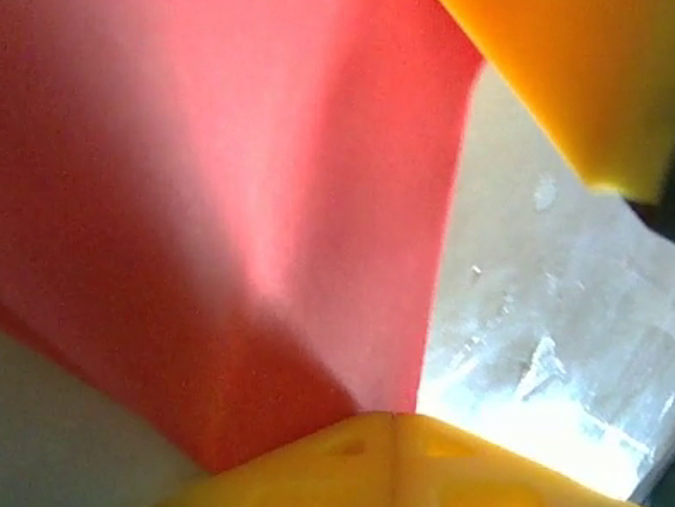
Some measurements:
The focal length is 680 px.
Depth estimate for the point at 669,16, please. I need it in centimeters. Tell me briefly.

Roughly 3.9 cm from the viewpoint.

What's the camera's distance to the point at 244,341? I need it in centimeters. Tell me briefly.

That's 7.4 cm.

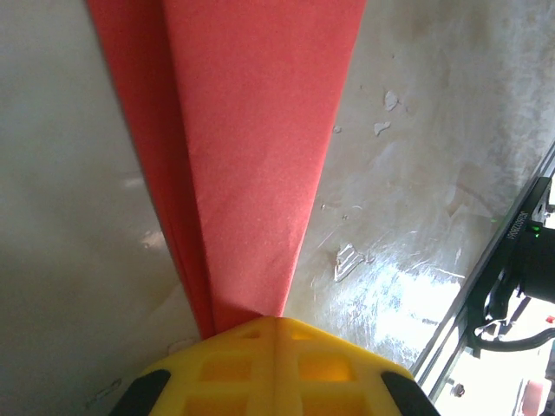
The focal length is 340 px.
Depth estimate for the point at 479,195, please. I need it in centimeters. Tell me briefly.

Roughly 21.2 cm from the viewpoint.

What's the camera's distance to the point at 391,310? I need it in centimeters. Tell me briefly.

That's 15.2 cm.

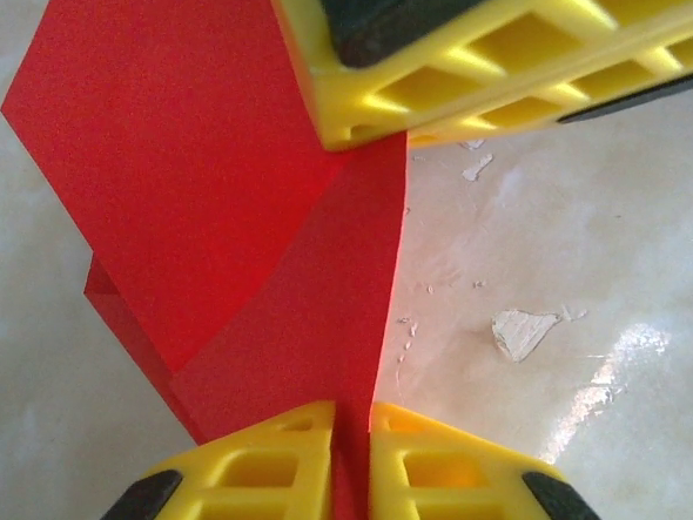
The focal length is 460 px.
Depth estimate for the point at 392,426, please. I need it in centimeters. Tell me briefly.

Roughly 8.0 cm from the viewpoint.

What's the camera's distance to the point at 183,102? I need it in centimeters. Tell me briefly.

That's 12.0 cm.

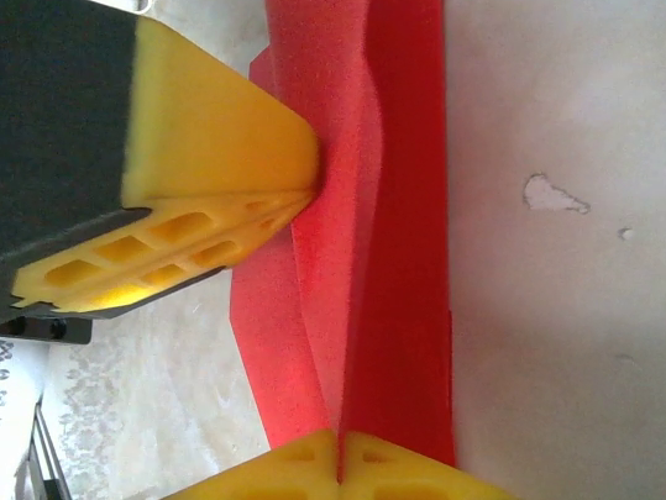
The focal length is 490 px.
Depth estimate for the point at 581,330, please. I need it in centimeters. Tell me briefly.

Roughly 7.1 cm from the viewpoint.

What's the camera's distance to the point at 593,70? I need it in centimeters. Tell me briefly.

That's 7.6 cm.

